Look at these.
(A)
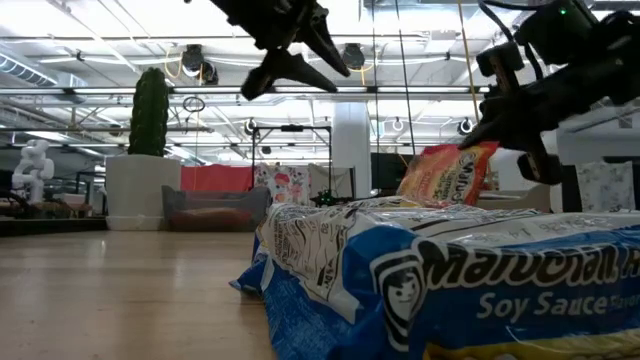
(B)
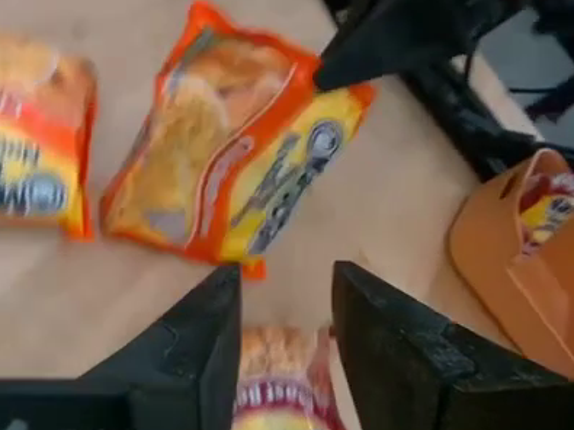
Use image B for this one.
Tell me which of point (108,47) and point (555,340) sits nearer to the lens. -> point (108,47)
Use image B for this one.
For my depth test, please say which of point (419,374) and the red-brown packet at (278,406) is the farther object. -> the red-brown packet at (278,406)
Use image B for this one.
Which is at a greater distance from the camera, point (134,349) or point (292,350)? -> point (292,350)
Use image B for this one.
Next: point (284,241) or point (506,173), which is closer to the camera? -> point (284,241)
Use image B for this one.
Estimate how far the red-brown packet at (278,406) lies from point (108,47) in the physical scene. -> 0.252 m
